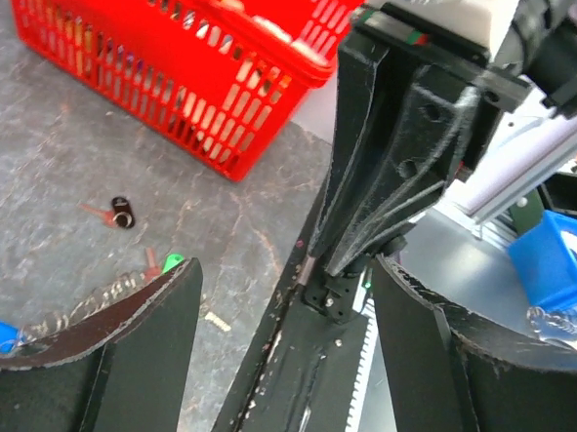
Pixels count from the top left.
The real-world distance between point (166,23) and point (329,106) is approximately 385mm.
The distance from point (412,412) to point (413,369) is 11mm.
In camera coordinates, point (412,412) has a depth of 101mm.
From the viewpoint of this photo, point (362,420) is 491mm away.
